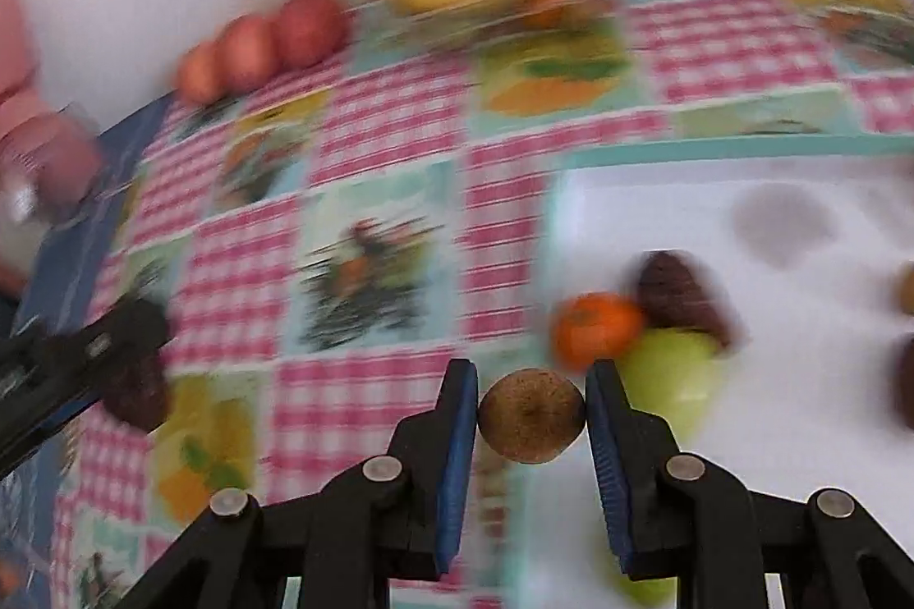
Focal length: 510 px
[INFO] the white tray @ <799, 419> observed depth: 18.0 cm
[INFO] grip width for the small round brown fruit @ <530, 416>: 2.5 cm
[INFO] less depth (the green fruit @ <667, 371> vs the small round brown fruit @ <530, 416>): the small round brown fruit
